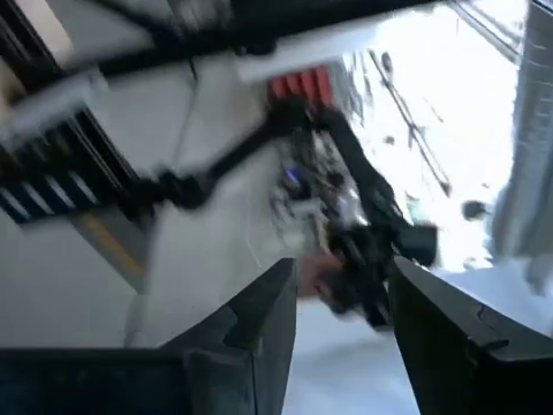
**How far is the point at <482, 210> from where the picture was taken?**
Looks like 370.9 centimetres.

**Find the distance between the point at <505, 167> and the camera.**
Close to 303.9 centimetres.

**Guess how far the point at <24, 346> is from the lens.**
Somewhere near 139.3 centimetres.

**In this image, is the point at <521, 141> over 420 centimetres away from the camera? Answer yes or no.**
no

